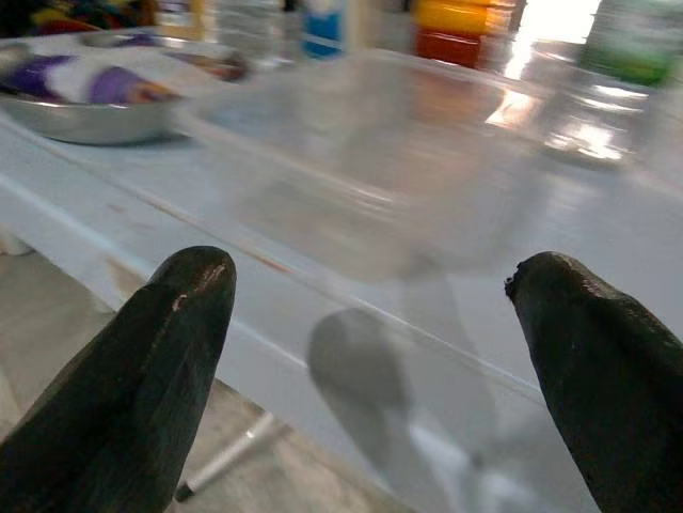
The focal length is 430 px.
[INFO] closest between the surface at (204, 64) and the surface at (372, 480): the surface at (372, 480)
[INFO] larger camera distance the surface at (666, 371) or the surface at (459, 364): the surface at (459, 364)
[INFO] the surface at (118, 203)–the surface at (168, 404) distance: 16 centimeters
[INFO] the surface at (118, 203) z distance from camera: 20 centimeters
[INFO] the surface at (498, 446) camera range: 11 centimeters
